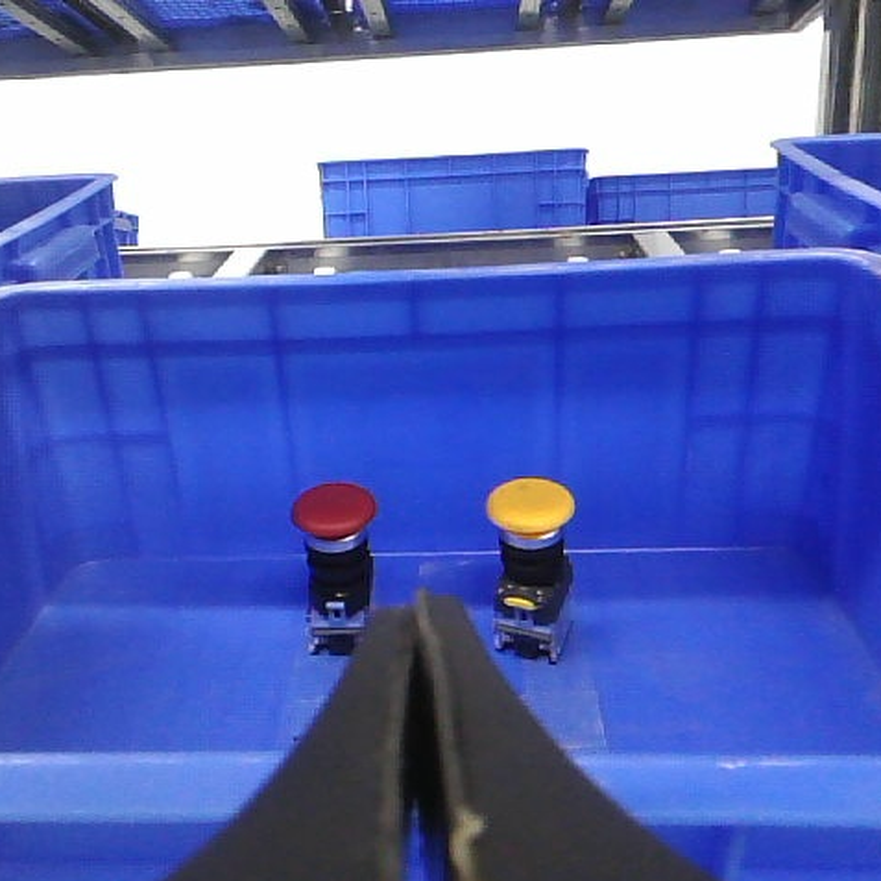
Operator: In camera terms, the target is the yellow button seen at [531, 503]: what left/right, up/down and forward/back move should the red button seen at [333, 512] make to get there? No need to be exact.
Robot: Right: 9 cm, up: 1 cm, back: 1 cm.
Operator: If the red button seen at [333, 512] were slid to the box seen at [423, 276], which way would it move in the image, down or up?
Robot: Up.
Operator: Looking at the gripper camera image, is the red button seen at [333, 512] narrower than 2 cm? Return a boolean.
Robot: False
Operator: Can you tell me if the yellow button seen at [531, 503] is narrow enough for a gripper that opens to 9 cm? Return a boolean.
Robot: True
